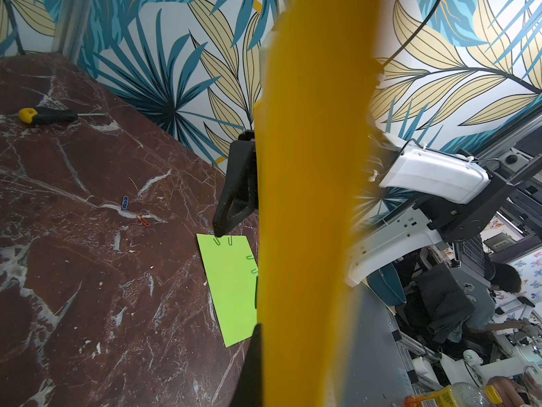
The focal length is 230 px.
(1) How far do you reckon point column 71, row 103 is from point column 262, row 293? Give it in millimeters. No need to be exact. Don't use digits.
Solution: Six hundred thirteen millimetres
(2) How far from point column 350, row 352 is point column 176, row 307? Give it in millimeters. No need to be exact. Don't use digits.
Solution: Four hundred seventy-eight millimetres
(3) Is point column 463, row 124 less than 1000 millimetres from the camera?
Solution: Yes
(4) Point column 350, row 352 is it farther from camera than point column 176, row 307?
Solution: Yes
